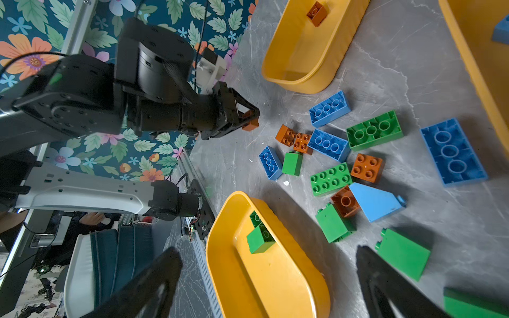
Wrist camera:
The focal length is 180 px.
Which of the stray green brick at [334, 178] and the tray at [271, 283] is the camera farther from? the tray
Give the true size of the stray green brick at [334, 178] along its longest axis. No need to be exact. 6cm
